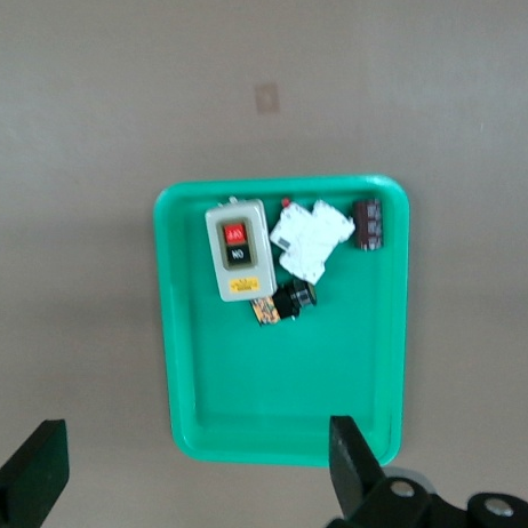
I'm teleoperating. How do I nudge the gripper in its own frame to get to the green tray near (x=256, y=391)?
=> right: 4.3 cm, down: 13.0 cm, forward: 35.9 cm
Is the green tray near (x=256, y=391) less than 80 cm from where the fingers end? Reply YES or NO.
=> YES
